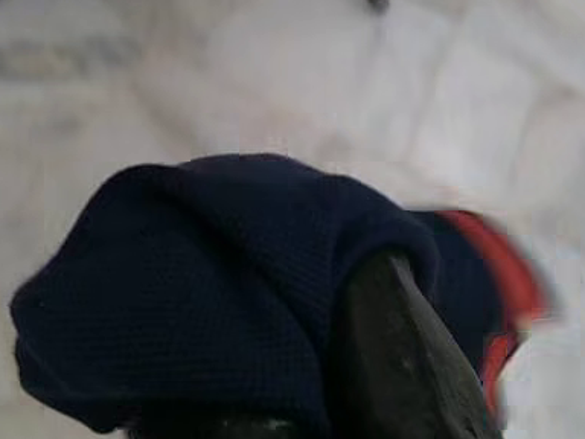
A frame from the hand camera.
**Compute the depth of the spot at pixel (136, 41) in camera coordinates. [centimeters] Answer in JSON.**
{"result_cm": 87.7}

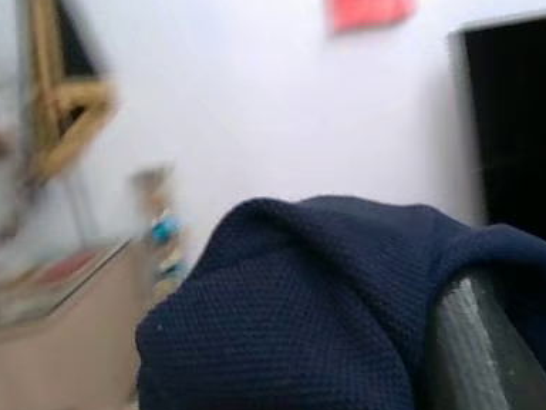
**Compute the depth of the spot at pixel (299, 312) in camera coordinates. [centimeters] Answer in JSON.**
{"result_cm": 6.4}

